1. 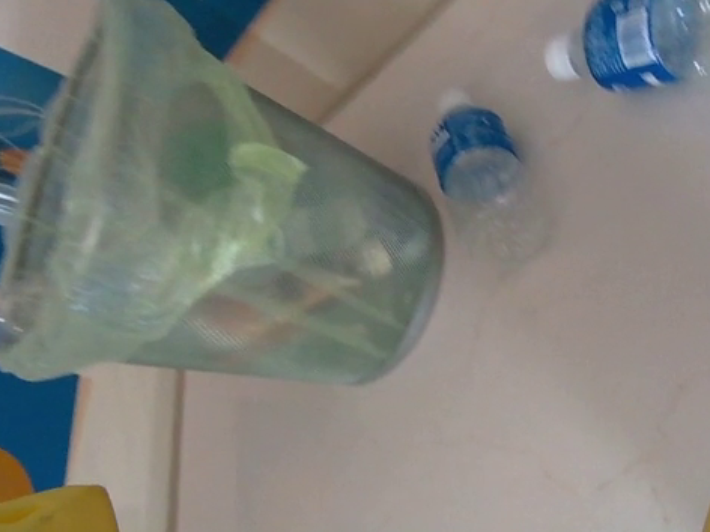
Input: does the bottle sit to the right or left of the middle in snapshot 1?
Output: right
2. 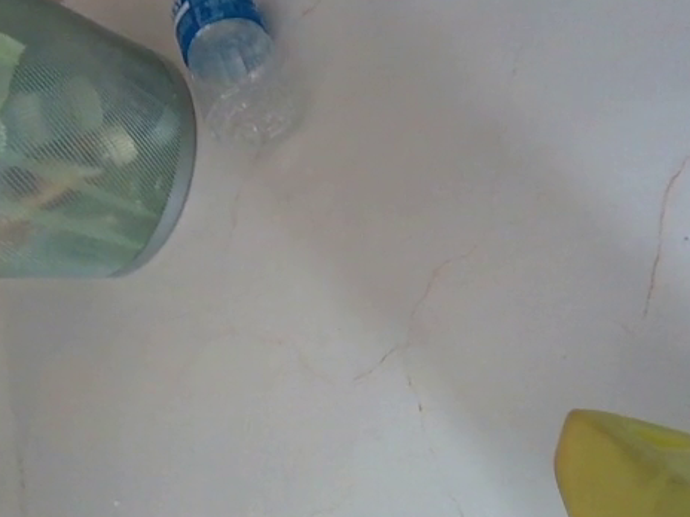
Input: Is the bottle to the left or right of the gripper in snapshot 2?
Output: left
